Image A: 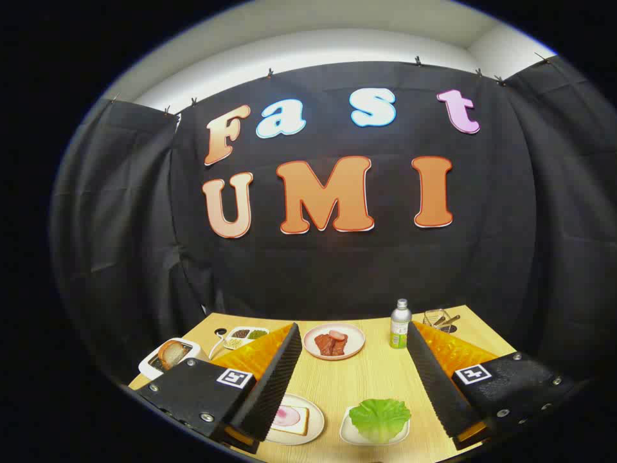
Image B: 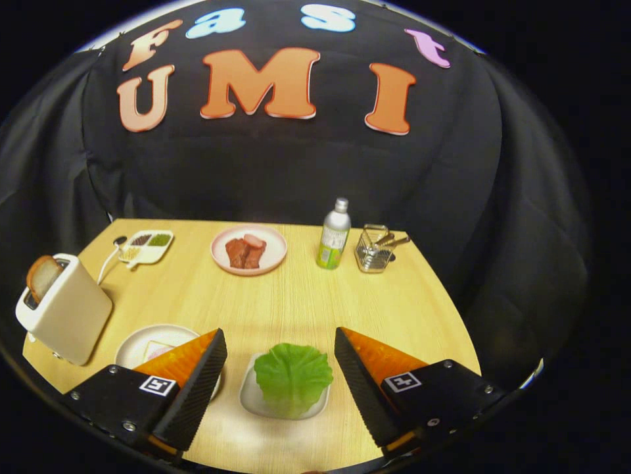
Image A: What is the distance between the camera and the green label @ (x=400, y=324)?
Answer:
about 18.7 inches
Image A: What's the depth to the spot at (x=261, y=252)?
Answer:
about 35.7 inches
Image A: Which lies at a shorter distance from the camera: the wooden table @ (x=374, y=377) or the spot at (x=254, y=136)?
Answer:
the wooden table @ (x=374, y=377)
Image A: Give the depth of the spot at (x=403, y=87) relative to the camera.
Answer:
about 25.6 inches
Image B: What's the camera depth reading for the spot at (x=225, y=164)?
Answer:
about 25.3 inches
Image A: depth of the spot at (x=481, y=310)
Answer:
about 24.3 inches
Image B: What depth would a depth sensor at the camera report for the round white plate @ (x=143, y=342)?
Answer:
about 9.7 inches
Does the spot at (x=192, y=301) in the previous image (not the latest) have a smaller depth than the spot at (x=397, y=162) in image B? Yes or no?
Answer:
no
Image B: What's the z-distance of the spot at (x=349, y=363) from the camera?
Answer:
about 4.3 inches
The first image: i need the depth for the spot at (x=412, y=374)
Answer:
about 14.6 inches
